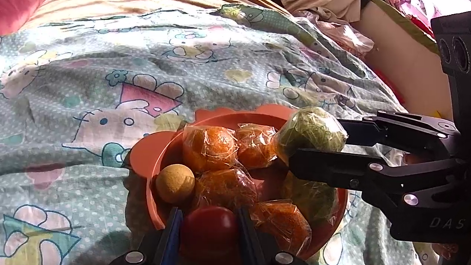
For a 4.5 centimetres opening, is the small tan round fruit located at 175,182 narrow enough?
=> Yep
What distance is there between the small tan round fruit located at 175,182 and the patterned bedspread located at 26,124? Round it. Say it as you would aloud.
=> Fifteen centimetres
